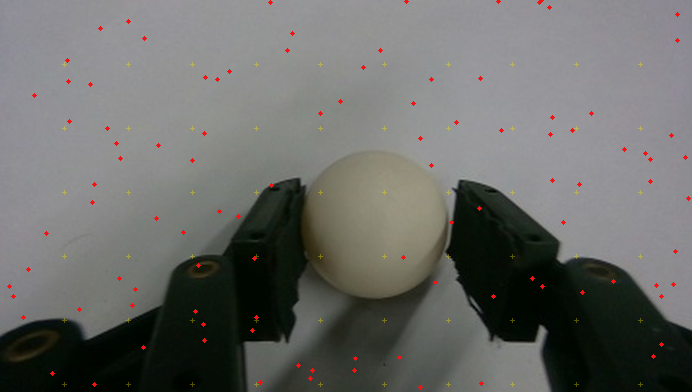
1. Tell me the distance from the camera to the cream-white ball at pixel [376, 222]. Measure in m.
Approximately 0.072 m
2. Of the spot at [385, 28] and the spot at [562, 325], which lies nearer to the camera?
The spot at [562, 325]
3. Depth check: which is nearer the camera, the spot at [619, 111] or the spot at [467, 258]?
The spot at [467, 258]
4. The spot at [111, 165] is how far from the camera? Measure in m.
Approximately 0.122 m
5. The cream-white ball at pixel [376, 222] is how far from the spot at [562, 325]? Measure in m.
Approximately 0.038 m
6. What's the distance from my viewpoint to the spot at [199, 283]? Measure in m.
Approximately 0.063 m
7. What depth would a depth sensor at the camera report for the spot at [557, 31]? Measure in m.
Approximately 0.159 m
